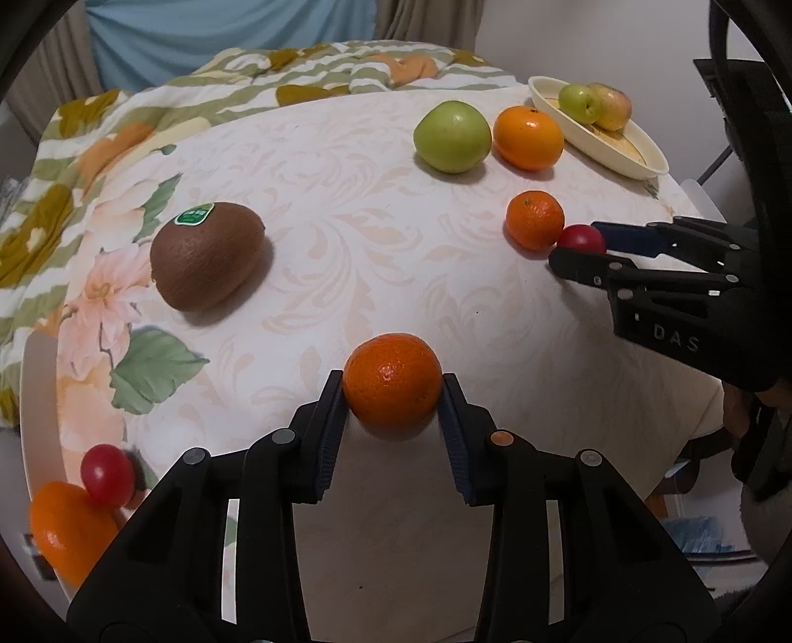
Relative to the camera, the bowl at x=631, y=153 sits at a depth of 27.0 cm.
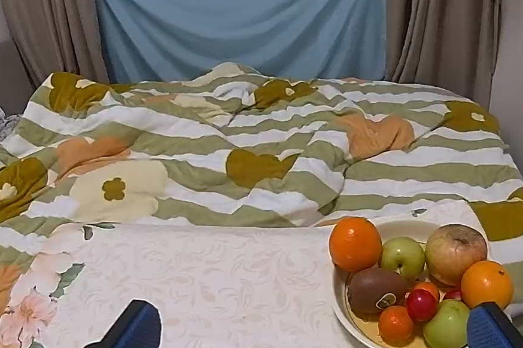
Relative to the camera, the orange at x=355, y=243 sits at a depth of 37.6 cm.
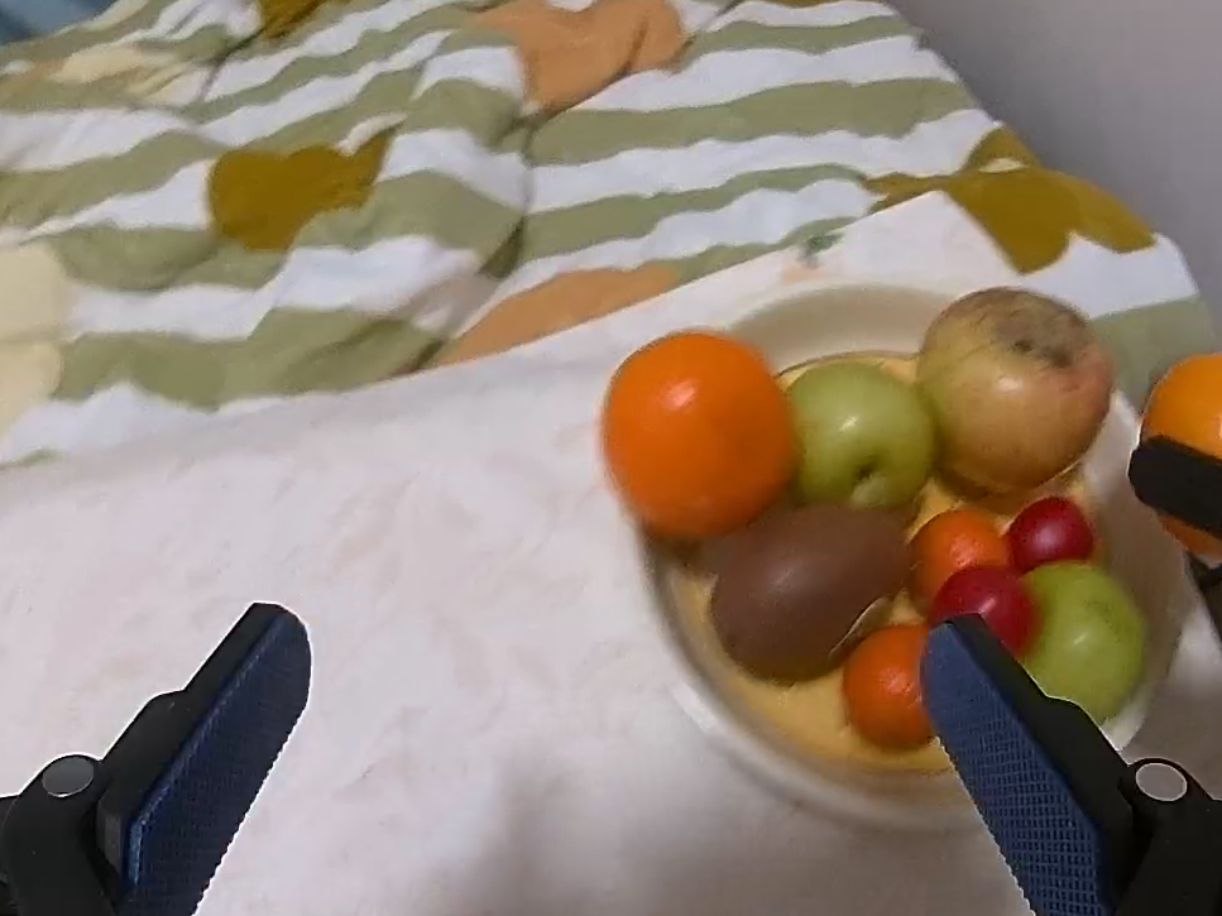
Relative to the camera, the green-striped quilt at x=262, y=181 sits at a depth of 60.0 cm.
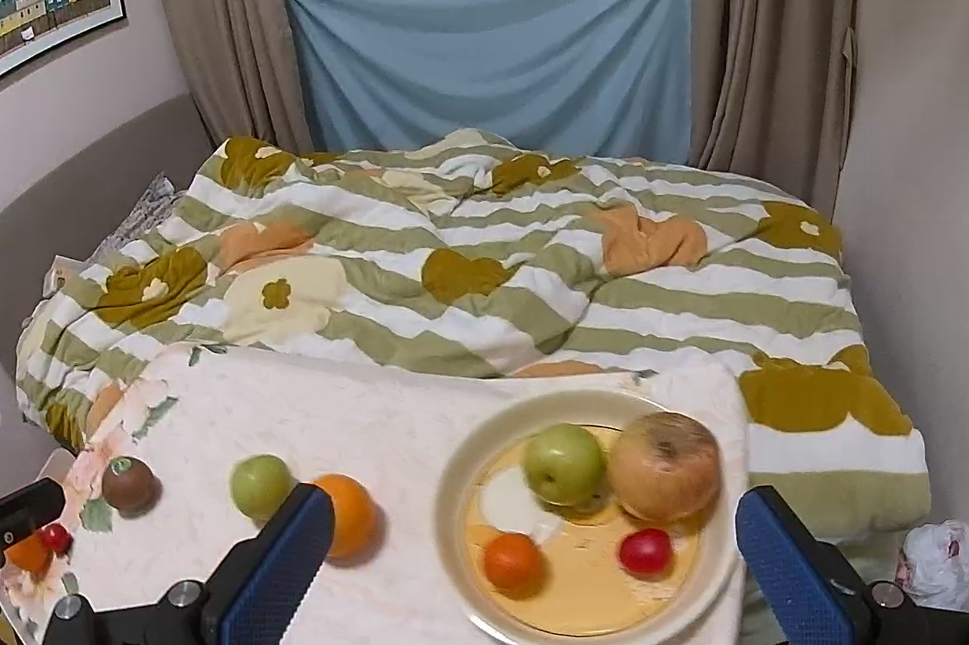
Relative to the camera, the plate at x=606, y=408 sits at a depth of 35.8 cm.
